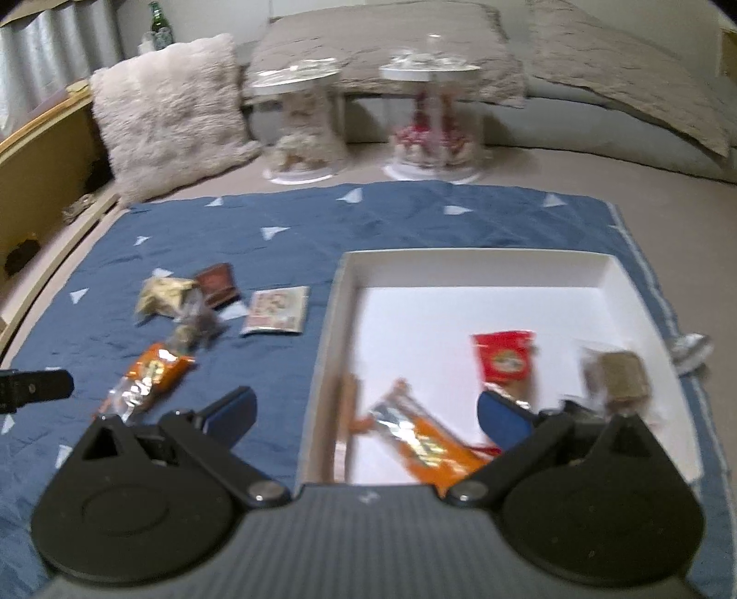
please estimate depth for the spot at pixel x=358, y=23
Reply in plain English.
Answer:
66.4 cm from the camera.
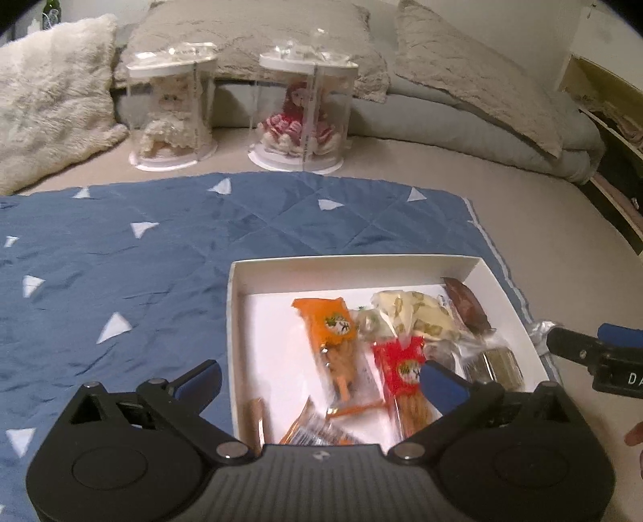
please estimate depth for the spot at pixel x=195, y=92
Reply in plain English.
Answer:
42.8 cm from the camera.
